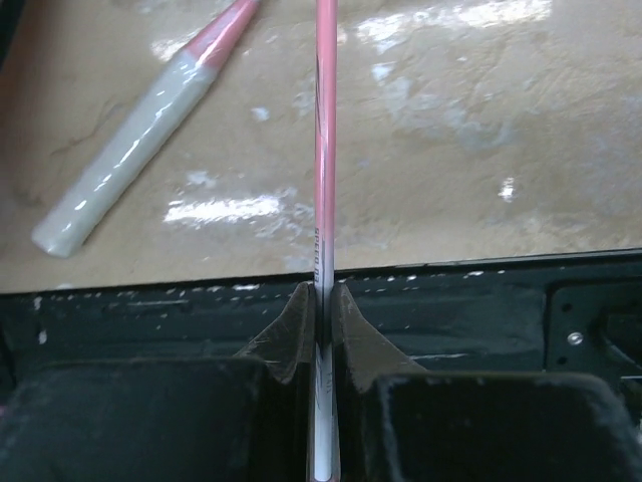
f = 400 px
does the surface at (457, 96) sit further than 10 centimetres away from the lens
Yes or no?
yes
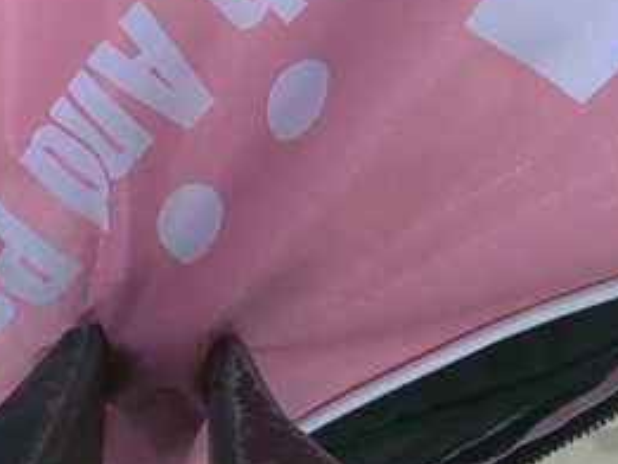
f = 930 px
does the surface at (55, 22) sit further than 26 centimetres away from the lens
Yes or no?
no
